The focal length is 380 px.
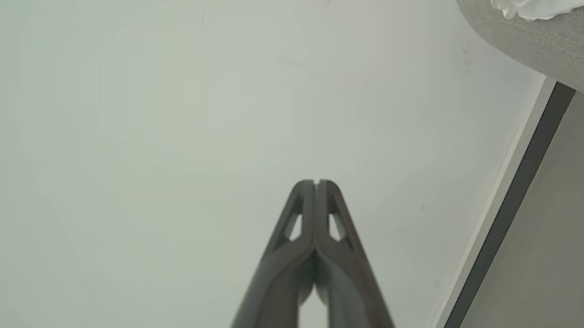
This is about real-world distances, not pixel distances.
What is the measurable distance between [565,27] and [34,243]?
0.88 metres

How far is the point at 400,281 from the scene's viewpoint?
2.591 ft

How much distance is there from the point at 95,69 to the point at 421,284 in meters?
0.74

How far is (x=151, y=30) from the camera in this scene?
557 millimetres

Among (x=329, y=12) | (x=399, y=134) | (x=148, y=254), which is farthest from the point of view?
(x=148, y=254)

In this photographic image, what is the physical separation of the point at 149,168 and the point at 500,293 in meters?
0.73

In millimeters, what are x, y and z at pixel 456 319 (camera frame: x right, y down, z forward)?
(384, 367, 842)

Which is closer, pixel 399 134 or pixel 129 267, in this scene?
pixel 399 134

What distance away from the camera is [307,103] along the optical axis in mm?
606

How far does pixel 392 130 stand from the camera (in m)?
0.63

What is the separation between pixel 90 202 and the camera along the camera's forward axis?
0.69 meters

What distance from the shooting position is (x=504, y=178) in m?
0.67

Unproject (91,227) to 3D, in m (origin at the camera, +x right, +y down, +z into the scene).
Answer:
(-0.377, 0.119, 0.721)

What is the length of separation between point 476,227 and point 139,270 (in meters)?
0.69

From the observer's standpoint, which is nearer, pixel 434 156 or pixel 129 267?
pixel 434 156

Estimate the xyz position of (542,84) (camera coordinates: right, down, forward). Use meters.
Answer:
(0.413, -0.132, 0.584)

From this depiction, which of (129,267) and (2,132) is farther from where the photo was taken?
(129,267)

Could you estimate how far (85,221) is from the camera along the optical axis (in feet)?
2.35

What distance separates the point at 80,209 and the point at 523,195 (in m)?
0.83

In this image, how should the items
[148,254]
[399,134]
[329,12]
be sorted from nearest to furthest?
[329,12], [399,134], [148,254]

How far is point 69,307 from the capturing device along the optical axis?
0.82 m

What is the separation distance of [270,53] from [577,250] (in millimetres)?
587

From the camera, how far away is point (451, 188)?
682mm
